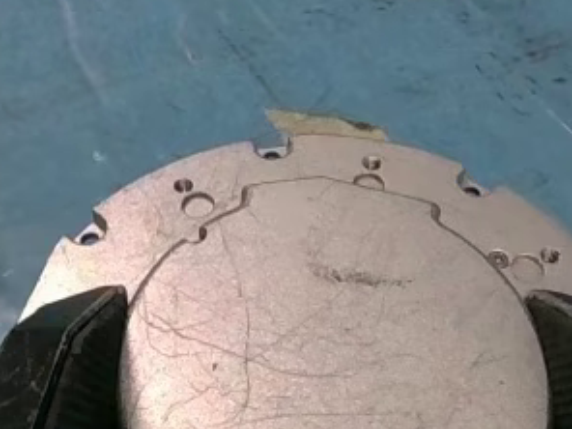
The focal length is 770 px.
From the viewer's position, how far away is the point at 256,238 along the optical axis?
10.8 centimetres

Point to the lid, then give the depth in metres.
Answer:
[331, 364], 0.094 metres

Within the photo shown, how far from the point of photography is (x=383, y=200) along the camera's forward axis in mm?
115

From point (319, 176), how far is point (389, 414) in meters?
0.045

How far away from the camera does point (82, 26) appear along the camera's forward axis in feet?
0.721

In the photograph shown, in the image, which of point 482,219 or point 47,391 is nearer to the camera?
point 47,391

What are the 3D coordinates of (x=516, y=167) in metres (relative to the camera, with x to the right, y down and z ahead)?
(0.056, -0.011, 0.191)

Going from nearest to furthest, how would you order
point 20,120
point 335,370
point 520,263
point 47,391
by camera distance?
point 47,391, point 335,370, point 520,263, point 20,120

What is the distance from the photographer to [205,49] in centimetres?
21.6

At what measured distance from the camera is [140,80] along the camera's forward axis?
20.6cm

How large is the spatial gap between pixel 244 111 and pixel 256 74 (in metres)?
0.015

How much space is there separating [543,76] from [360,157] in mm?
113

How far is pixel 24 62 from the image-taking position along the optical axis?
207 mm

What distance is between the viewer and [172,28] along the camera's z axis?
8.73 inches

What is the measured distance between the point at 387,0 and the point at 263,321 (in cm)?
16.5

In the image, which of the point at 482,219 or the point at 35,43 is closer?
the point at 482,219

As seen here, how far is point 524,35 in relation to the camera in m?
0.232

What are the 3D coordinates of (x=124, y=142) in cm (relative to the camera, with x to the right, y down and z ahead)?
(-4.0, -1.8, 19.0)
